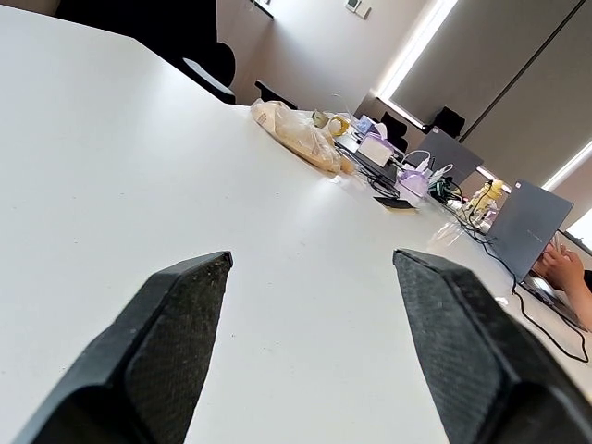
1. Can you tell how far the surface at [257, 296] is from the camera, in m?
It's about 0.210 m away.
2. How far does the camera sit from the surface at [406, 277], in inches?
3.6 in, roughly.
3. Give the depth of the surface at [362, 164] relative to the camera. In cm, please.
About 79.2 cm.
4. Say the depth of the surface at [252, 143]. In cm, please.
I'd estimate 43.9 cm.
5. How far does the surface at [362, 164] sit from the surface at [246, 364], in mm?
Around 717 mm.
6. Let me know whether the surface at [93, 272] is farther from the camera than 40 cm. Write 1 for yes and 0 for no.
0
